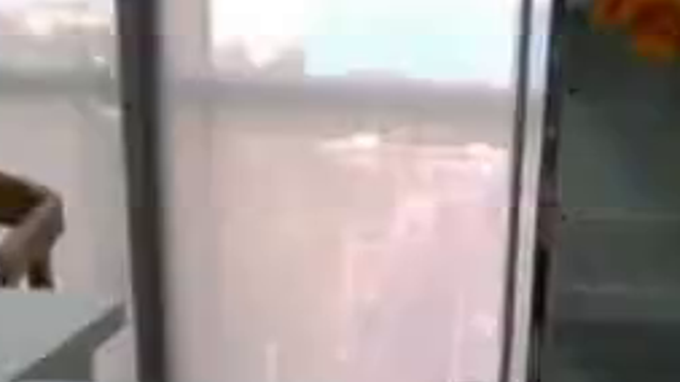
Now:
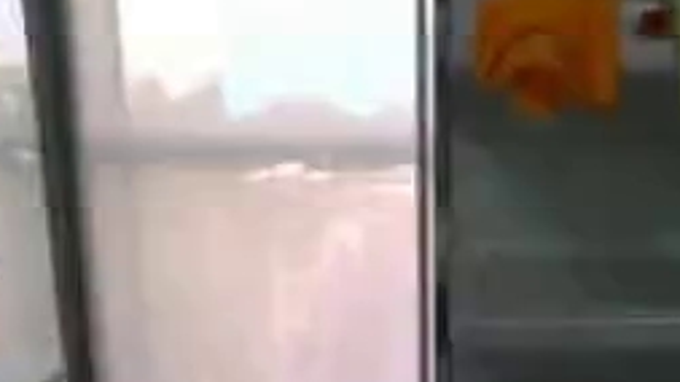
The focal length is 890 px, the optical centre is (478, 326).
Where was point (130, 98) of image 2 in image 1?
[217, 35]
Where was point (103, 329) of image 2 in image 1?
[176, 276]
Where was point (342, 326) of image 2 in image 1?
[421, 288]
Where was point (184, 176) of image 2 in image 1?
[267, 120]
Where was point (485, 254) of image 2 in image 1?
[581, 218]
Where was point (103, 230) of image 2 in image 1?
[182, 172]
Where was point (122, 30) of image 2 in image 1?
out of view
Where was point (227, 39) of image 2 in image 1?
out of view
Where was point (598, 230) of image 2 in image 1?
out of view
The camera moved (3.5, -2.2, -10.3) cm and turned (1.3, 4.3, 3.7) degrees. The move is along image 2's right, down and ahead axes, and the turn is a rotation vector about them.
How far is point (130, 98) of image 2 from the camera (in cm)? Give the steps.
Match in image 1: (217, 35)
Lens distortion: small
Without the rotation = (217, 35) rotated by (-1.3, -4.3, -3.7) degrees = (127, 70)
Shift in y = 70 - 98 = -28 px
Pixels from centre = 70 - 326 = -256 px
Depth = (focal length * move down - pixels from centre * move ahead) / shift = (890 * (-2.2) - (-256) * (-10.3)) / (-28) = (-1958 - 2636.8) / (-28) = -4594.8 / (-28) = 164.1 cm
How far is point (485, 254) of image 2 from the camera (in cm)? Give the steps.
Match in image 1: (581, 218)
Lens distortion: small
Without the rotation = (581, 218) rotated by (-1.3, -4.3, -3.7) degrees = (507, 235)
Shift in x = 507 - 485 = 22 px
Pixels from centre = 507 - 478 = 29 px
Depth = (focal length * move right - pixels from centre * move ahead) / shift = (890 * 3.5 - 29 * (-10.3)) / 22 = (3115 - (-298.7)) / 22 = 3413.7 / 22 = 155.2 cm
